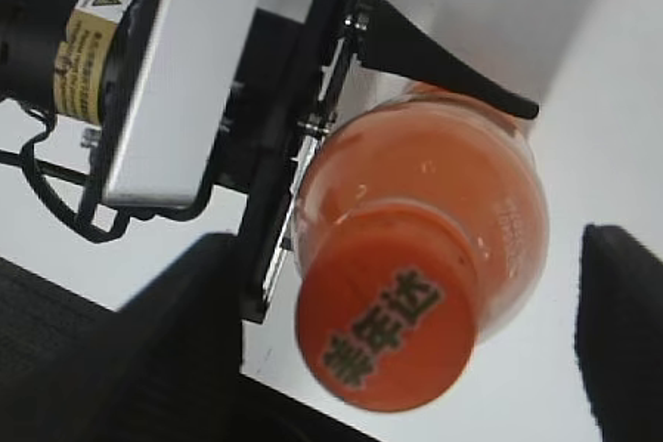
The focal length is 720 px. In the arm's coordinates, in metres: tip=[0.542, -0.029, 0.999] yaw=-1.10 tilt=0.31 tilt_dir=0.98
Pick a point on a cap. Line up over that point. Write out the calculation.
Cap: pixel (387, 323)
Spot straight below the gripper: (411, 284)
Offset right in the picture ≈ -0.001 m
Offset up in the picture ≈ -0.003 m
Picture right, in the arm's axes = (cos(yaw), sin(yaw)) = (cos(-1.10), sin(-1.10)) = (0.454, -0.891)
Picture up, in the arm's axes = (-sin(yaw), cos(yaw)) = (0.891, 0.454)
Move = offset right × picture right + offset up × picture up = -0.001 × (0.454, -0.891) + (-0.003) × (0.891, 0.454) = (-0.003, 0.000) m
New position = tip + move = (0.542, -0.029) + (-0.003, 0.000) = (0.539, -0.029) m
Distance to move = √((-0.003)² + 0.000²) = 0.003 m
Lined up before moving (within 0.02 m)? 0.003 < 0.02, so yes
